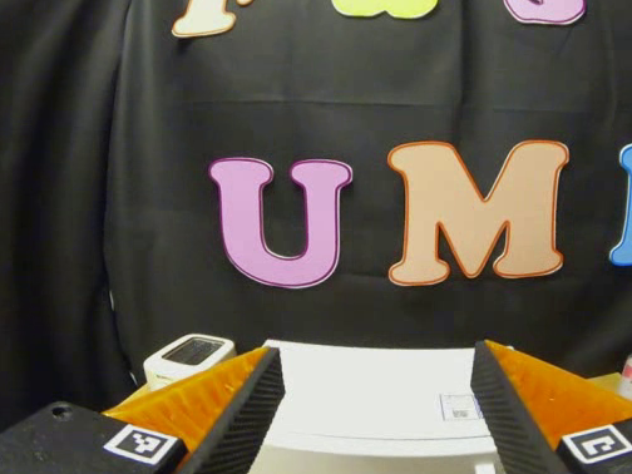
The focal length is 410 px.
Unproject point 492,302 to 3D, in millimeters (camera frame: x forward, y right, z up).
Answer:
(689, 319, -150)

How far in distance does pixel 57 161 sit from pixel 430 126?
30.36 inches

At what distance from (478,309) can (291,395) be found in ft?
1.34

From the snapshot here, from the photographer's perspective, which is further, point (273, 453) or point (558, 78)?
point (558, 78)

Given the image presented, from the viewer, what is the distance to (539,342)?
2.252 feet

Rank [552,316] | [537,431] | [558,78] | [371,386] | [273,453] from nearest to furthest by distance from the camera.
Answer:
1. [537,431]
2. [273,453]
3. [371,386]
4. [558,78]
5. [552,316]

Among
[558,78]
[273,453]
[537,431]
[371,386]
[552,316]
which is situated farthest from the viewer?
[552,316]

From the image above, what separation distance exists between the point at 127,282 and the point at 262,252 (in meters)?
0.34

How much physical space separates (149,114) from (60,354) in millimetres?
637

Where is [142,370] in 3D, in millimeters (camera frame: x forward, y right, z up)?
(869, -425, -382)

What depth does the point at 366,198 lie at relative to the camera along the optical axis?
0.70m

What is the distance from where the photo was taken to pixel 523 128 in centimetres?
60.9

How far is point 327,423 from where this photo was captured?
0.40 meters

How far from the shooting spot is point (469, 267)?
679 millimetres

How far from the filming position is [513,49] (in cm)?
59.1

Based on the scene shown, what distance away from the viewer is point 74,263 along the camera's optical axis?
30.64 inches

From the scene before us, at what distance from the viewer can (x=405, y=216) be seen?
2.243 feet

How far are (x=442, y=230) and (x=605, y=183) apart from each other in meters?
0.33

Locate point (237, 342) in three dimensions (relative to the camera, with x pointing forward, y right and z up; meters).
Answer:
(0.813, -0.167, -0.256)

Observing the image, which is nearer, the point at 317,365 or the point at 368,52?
the point at 317,365

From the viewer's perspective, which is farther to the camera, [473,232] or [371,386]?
[473,232]

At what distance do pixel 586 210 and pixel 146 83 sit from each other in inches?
37.89

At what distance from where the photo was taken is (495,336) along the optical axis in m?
0.70
